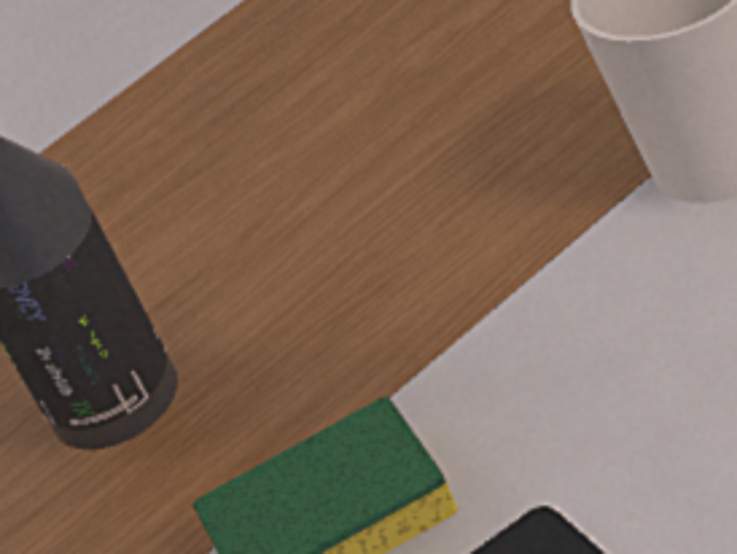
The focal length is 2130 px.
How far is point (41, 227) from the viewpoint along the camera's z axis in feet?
3.16

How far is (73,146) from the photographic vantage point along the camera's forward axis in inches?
49.45

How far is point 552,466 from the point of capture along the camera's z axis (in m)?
0.94

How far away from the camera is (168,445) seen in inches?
40.47

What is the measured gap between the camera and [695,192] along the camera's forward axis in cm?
102.9

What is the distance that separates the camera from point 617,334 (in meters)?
0.98

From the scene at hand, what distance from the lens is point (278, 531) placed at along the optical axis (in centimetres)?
92.2

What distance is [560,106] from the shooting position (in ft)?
3.71

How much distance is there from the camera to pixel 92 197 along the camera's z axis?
1.21 m

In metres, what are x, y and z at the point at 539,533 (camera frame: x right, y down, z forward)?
(0.072, 0.108, 0.897)
